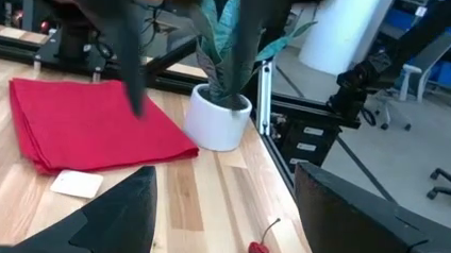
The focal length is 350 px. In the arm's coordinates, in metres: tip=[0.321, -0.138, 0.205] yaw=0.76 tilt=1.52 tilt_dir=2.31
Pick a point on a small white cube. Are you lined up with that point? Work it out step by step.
Small white cube: pixel (76, 183)
Going straight down, the gripper lands: below the image
Offset right in the image ≈ -0.090 m
Offset up in the image ≈ 0.237 m
Image right, in the arm's axes = (cos(yaw), sin(yaw)) = (cos(0.76), sin(0.76)) = (0.725, 0.689)
Image up, in the arm's axes = (-sin(yaw), cos(yaw)) = (-0.689, 0.725)
Move = offset right × image right + offset up × image up = -0.090 × (0.725, 0.689) + 0.237 × (-0.689, 0.725) = (-0.229, 0.110) m
New position = tip + move = (0.321, -0.138) + (-0.229, 0.110) = (0.092, -0.028) m
Distance to move = √((-0.229)² + 0.110²) = 0.254 m
Lined up (within 0.02 m)? 0.254 ≥ 0.02, so no
